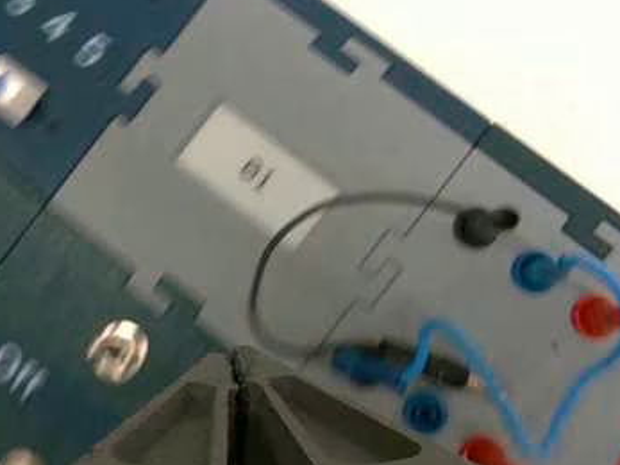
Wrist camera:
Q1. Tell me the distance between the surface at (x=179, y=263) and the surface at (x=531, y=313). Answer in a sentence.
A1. They're about 11.3 centimeters apart.

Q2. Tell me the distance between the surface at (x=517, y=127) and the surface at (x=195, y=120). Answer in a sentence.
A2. They're about 12.5 centimeters apart.

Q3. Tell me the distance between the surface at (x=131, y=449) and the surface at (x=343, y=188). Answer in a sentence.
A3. They're about 17.2 centimeters apart.

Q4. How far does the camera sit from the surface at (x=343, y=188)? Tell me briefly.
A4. Roughly 25.3 centimeters from the viewpoint.

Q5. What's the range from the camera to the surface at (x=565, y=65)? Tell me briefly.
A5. 30.4 centimeters or so.

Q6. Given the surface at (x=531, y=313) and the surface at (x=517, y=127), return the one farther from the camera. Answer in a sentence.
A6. My answer is the surface at (x=517, y=127).

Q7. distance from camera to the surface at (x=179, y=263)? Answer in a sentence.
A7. The depth is 24.7 centimeters.

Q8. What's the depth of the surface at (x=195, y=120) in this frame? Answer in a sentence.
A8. Its depth is about 25.1 centimeters.

